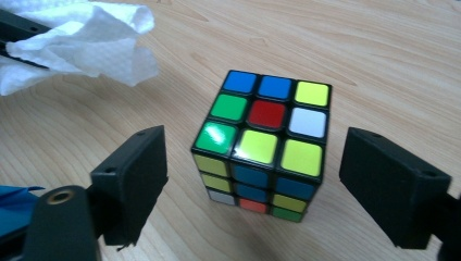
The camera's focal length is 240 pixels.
Grasp planning: width of the colour cube in cm? Round it. 5 centimetres
